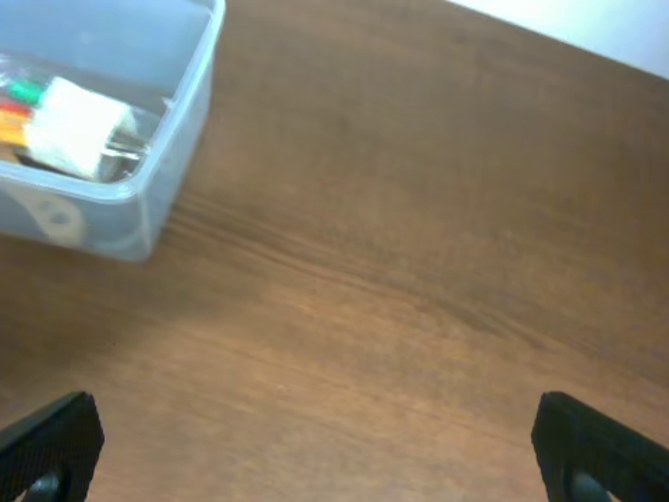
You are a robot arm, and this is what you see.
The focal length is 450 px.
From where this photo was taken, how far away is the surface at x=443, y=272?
About 36 cm.
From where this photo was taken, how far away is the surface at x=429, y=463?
About 29 cm.
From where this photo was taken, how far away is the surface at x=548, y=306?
About 37 cm.
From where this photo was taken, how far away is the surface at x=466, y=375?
About 32 cm.
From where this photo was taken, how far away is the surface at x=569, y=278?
About 39 cm.
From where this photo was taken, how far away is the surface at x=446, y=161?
About 42 cm.
